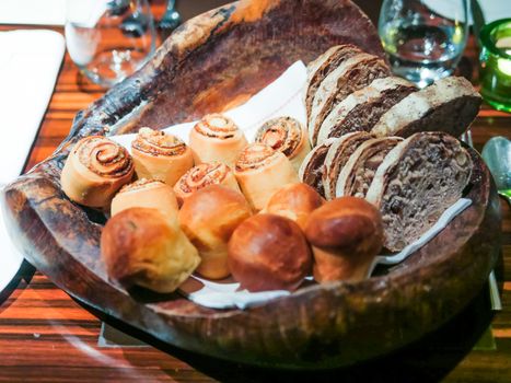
Edge to edge, how wide is the golden brown bun near 147,251?
For the golden brown bun near 147,251, the width is 6.1 cm.
Edge to edge, how wide is the dark bread slice near 418,185?
For the dark bread slice near 418,185, the width is 6.5 cm.
Edge to edge, how wide is the cinnamon roll near 95,171?
For the cinnamon roll near 95,171, the width is 6.2 cm.
Edge to edge, how wide is the round bread loaf near 344,239?
For the round bread loaf near 344,239, the width is 5.8 cm.
What's your best estimate of how long the crusty bread crust near 432,109 is?
The object referred to as the crusty bread crust near 432,109 is roughly 9.8 cm long.
Need the dark bread slice near 418,185's length.
The longest side of the dark bread slice near 418,185 is approximately 10.5 cm.
